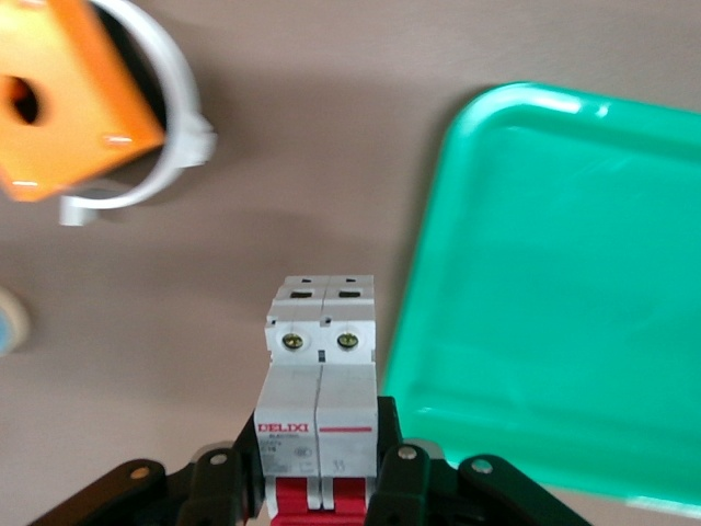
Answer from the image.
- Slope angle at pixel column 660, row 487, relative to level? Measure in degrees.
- 57°
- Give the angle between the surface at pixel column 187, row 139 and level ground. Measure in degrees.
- 39°
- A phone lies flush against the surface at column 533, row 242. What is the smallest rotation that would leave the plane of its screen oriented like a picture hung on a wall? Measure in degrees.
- 90°
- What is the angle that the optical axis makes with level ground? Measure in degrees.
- 67°
